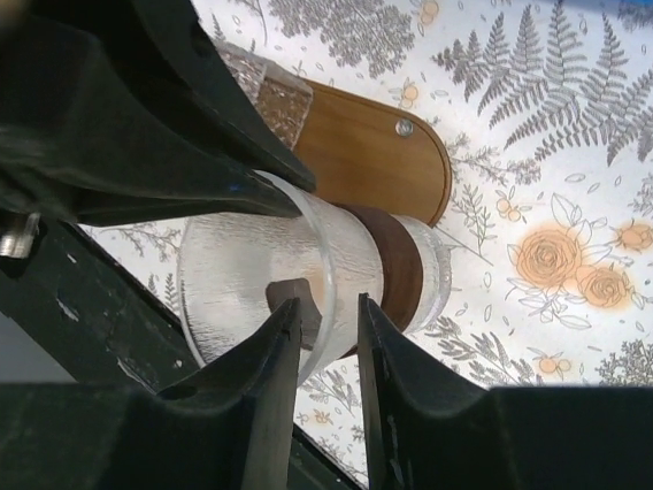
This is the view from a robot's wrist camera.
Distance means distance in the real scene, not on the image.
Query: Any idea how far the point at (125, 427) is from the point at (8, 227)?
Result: The straight-line distance between the point at (125, 427) and the point at (8, 227) is 12 cm.
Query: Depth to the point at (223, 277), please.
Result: The distance between the lens and the point at (223, 277) is 20 cm.
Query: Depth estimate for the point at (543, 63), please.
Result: The point at (543, 63) has a depth from the camera of 30 cm.
